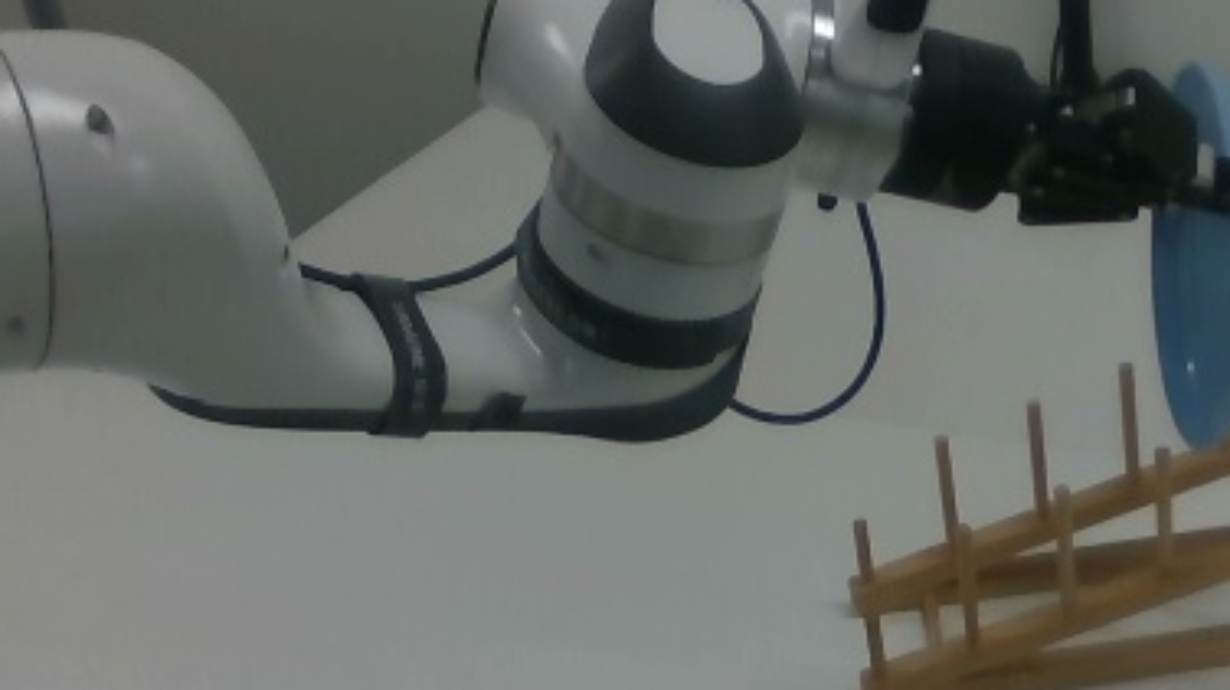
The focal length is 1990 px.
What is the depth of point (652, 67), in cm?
75.0
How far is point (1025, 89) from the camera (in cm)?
86.9
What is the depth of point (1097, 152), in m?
0.89
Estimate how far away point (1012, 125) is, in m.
0.87
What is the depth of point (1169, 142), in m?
0.87
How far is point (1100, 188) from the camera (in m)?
0.92
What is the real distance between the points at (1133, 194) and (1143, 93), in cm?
7.4
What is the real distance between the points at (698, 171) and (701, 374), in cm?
10.2
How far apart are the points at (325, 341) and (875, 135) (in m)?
0.26
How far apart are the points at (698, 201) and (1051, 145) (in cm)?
20.3
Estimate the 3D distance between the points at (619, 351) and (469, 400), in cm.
6.4
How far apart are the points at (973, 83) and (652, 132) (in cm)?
18.2
